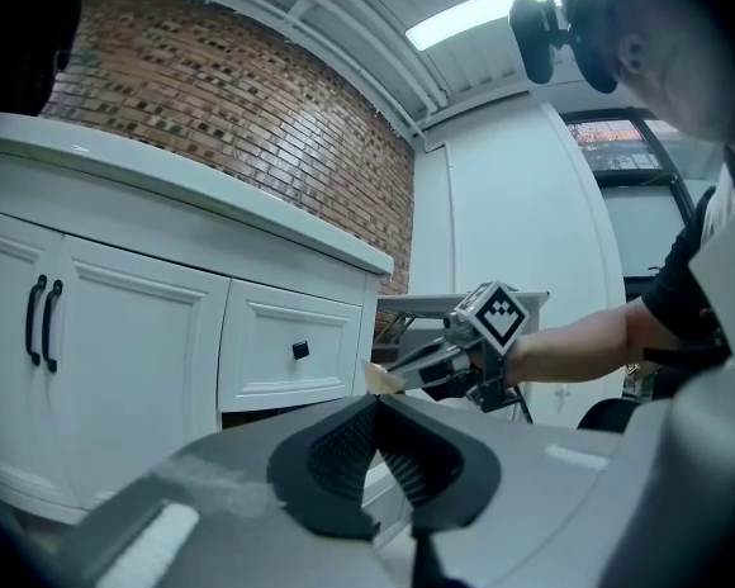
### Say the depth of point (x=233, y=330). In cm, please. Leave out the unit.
27.1

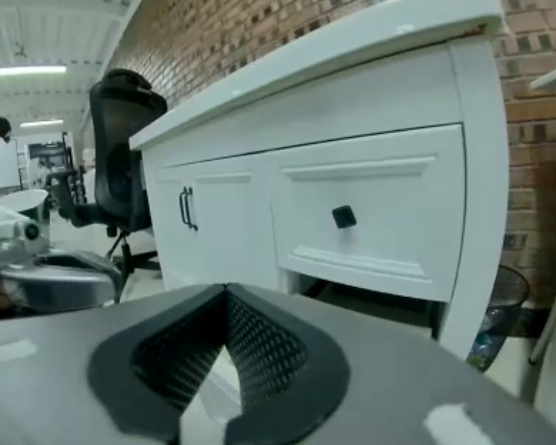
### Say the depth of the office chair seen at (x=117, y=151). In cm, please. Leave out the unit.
75.9

